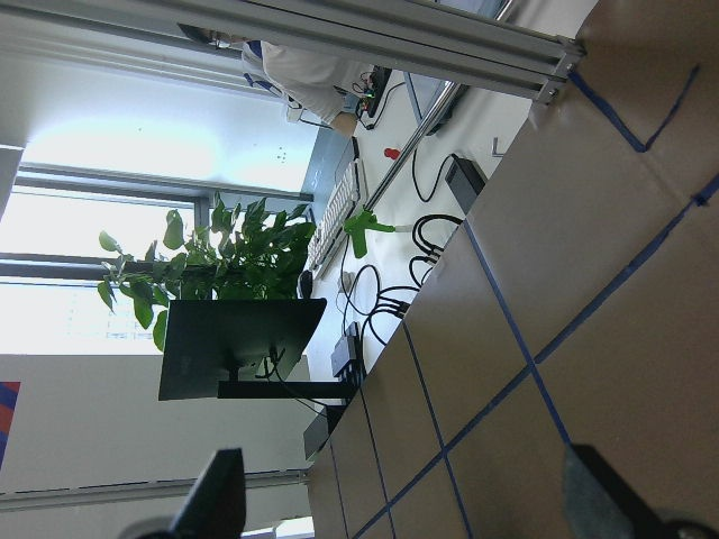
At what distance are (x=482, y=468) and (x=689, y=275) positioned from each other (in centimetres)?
37.1

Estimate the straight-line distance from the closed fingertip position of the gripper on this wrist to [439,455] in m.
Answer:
0.658

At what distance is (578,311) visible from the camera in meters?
0.537

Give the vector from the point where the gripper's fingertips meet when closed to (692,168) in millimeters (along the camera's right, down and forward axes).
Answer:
(260, -140, 268)

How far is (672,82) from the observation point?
45.0cm

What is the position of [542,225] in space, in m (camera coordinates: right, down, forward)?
(0.205, -0.050, 0.594)

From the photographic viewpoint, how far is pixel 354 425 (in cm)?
109.5

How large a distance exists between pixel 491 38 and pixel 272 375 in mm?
1008

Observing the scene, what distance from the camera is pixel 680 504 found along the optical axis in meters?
0.422

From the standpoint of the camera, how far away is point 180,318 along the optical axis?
103.7 cm

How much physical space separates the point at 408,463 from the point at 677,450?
0.506 meters

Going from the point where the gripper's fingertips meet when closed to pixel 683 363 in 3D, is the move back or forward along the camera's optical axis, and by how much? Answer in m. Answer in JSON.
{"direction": "forward", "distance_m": 0.267}

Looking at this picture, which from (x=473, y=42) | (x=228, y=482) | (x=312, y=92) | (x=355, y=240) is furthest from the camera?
(x=312, y=92)

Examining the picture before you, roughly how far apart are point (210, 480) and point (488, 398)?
59.0cm

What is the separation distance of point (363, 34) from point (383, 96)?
774 millimetres

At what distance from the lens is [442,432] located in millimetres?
773

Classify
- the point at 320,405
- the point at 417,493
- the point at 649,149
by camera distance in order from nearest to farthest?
the point at 649,149
the point at 417,493
the point at 320,405

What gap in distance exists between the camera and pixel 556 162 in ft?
1.888

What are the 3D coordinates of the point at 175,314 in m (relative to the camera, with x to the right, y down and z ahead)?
(-0.365, 0.089, 1.027)

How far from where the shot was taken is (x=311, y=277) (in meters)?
1.661

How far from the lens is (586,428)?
518 millimetres

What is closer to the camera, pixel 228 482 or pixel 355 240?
pixel 228 482

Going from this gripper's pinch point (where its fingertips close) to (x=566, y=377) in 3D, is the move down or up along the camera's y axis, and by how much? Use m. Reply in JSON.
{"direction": "down", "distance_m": 0.056}

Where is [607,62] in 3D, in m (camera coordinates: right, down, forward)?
(0.243, -0.205, 0.516)

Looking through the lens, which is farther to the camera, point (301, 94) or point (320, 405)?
point (301, 94)

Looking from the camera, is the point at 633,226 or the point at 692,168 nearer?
the point at 692,168

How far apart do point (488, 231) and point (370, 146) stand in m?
0.665
